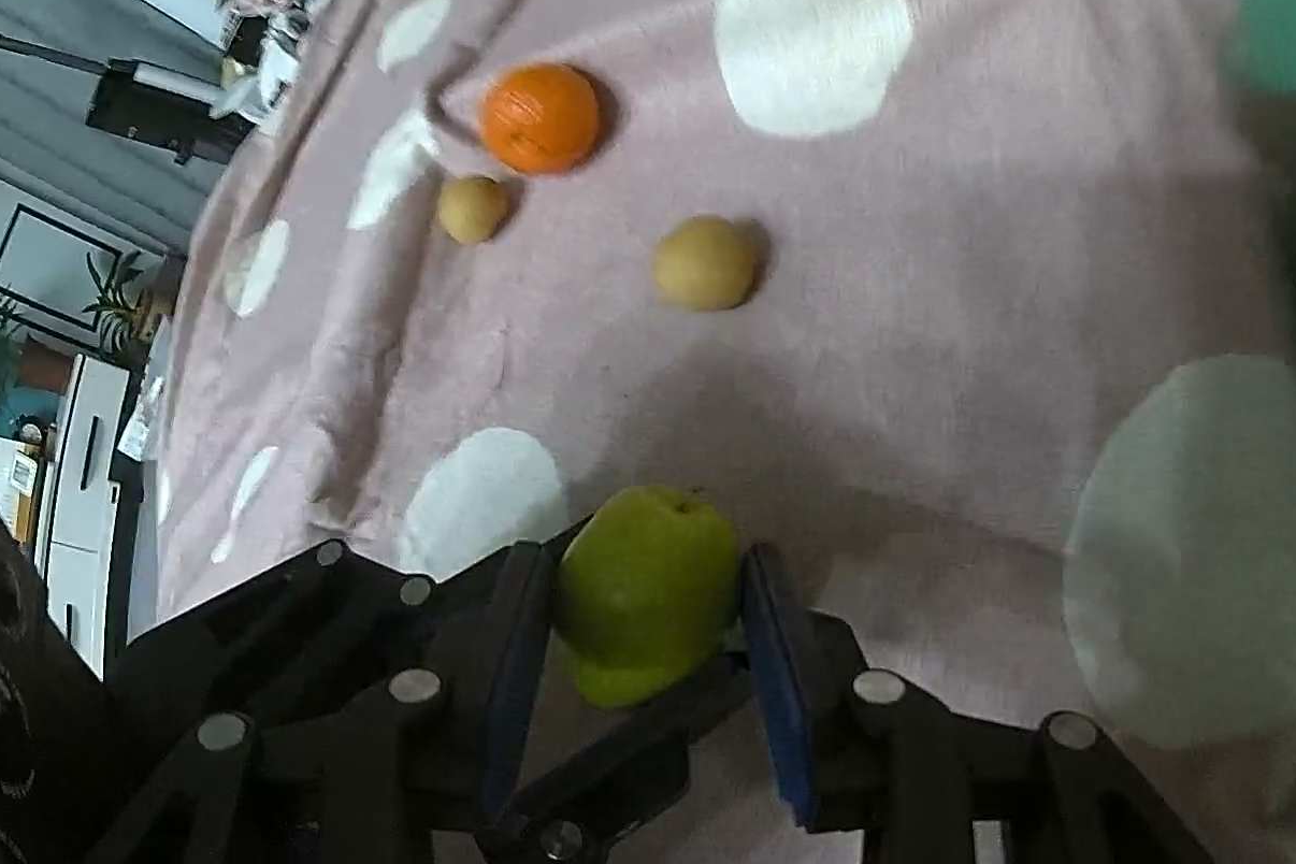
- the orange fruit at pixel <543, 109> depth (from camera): 20.9 centimeters.
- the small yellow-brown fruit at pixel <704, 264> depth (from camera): 16.8 centimeters.
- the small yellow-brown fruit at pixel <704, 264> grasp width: 2.7 centimeters.
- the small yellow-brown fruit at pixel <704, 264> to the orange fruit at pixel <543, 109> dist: 9.2 centimeters.
